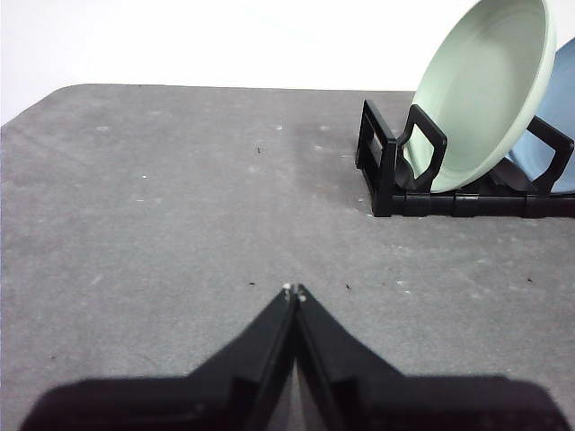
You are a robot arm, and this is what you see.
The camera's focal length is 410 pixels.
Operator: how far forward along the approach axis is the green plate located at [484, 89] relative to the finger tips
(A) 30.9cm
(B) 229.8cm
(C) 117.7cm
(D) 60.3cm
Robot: A
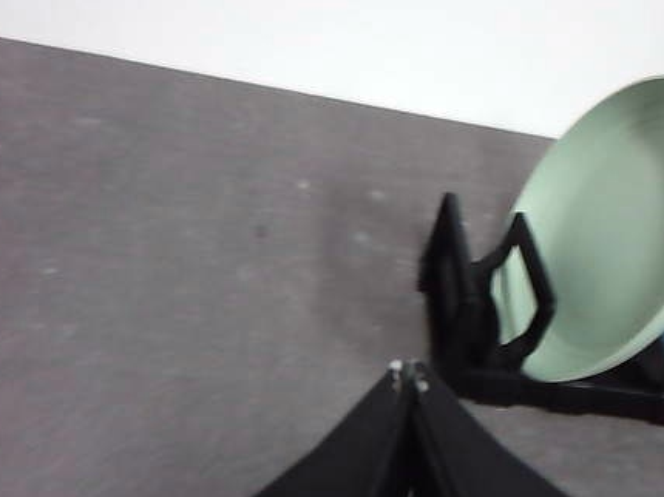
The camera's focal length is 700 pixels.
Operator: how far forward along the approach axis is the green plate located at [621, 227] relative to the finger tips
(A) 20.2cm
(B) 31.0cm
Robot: B
